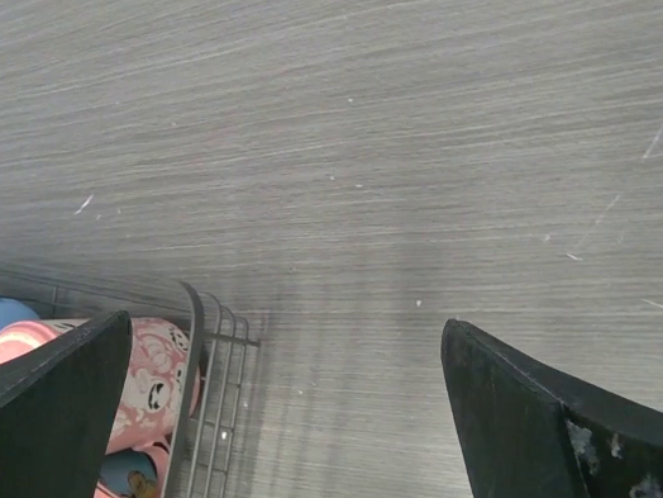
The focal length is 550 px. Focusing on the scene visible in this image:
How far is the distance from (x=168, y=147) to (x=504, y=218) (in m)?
0.27

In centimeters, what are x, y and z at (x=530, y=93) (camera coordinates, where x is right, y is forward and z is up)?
(12.5, 35.7, 9.8)

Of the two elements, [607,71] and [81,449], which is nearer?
[81,449]

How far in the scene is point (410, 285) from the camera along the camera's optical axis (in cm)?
36.4

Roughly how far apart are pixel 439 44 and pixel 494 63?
4.0 centimetres

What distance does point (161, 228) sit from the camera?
0.44 meters

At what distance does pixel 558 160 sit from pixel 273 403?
0.25 m

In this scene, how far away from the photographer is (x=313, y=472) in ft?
1.21

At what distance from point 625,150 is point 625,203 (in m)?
0.03

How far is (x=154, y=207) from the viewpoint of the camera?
44.9 cm

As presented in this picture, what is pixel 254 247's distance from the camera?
0.41 metres

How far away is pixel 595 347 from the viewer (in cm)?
32.2

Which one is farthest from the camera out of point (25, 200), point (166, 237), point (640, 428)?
point (25, 200)

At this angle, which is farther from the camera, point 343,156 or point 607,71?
point 343,156

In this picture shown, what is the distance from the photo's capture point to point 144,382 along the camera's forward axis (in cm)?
32.6

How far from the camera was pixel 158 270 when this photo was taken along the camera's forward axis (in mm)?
438

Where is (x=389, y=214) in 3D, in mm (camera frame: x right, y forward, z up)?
(38, 377, 23)

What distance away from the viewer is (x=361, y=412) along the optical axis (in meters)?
0.36

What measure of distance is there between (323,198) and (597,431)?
0.33 m

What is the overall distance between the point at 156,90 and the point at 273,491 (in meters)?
0.34

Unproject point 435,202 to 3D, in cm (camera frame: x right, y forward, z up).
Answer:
(6.8, 36.7, 3.0)

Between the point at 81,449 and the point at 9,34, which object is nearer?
the point at 81,449

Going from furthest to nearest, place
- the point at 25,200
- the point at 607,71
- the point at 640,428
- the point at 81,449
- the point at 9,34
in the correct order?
the point at 9,34 → the point at 25,200 → the point at 607,71 → the point at 81,449 → the point at 640,428
